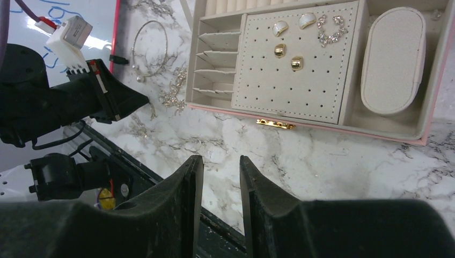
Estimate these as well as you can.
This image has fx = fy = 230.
Moving the gripper left: does that take it toward the marble located at (326, 165)?
no
Does the gripper lie to the right of the tiny gold earring located at (280, 48) in the frame?
no
In the image, is the marble located at (326, 165) up or down from the tiny gold earring located at (280, 48)?
down
